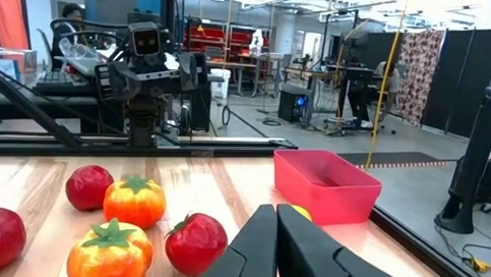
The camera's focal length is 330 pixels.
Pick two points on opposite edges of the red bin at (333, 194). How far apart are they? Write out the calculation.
True size ≈ 19.2 cm
Edges: (274, 157), (368, 215)
Size in the image = sqrt((368 - 274)^2 + (215 - 157)^2) = 110 px
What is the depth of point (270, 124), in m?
4.893
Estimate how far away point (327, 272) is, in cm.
6.4
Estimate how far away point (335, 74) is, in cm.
461.2
